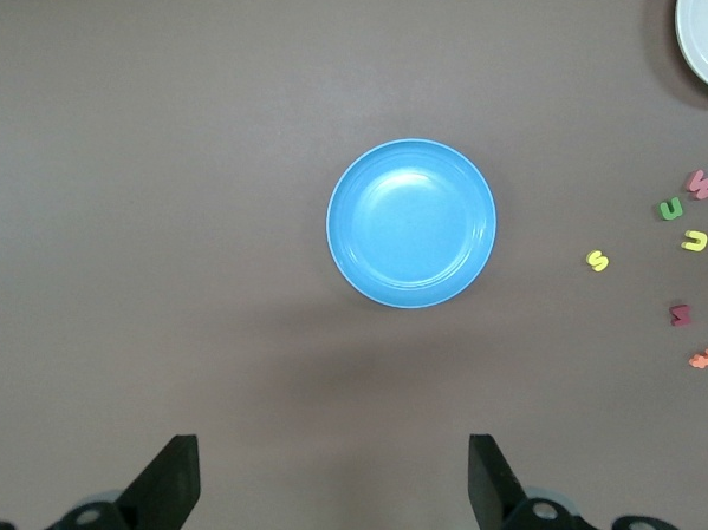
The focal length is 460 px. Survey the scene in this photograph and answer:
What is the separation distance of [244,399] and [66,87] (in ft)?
1.42

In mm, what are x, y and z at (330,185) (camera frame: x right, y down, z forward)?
(-28, -95, 552)

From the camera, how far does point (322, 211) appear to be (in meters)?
0.56

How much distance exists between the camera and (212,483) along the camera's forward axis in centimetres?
61.7

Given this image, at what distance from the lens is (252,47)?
0.53 metres

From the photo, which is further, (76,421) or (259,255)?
(76,421)

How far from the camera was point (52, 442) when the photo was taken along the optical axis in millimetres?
614

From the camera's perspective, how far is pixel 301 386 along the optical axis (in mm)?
592

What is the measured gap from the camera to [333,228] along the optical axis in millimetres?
543

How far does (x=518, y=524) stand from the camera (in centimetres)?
9.9

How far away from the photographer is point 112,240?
57.0 cm

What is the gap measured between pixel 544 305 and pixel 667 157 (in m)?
0.23

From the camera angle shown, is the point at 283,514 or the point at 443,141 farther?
the point at 283,514

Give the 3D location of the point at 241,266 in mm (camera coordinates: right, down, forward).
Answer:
(-139, 2, 570)

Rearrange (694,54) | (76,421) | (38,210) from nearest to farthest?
1. (694,54)
2. (38,210)
3. (76,421)

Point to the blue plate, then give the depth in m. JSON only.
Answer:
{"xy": [411, 223], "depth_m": 0.552}

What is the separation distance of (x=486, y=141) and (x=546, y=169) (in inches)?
3.17

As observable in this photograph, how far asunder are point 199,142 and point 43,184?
0.657ft
